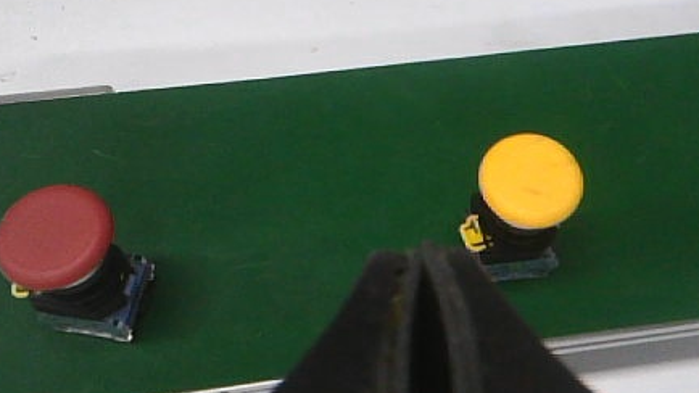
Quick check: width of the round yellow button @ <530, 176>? 4.0 cm.
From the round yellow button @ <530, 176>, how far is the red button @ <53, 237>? 17.7 cm.
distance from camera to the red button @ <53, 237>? 28.4 cm.
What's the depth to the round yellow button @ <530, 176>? 30.8 cm.
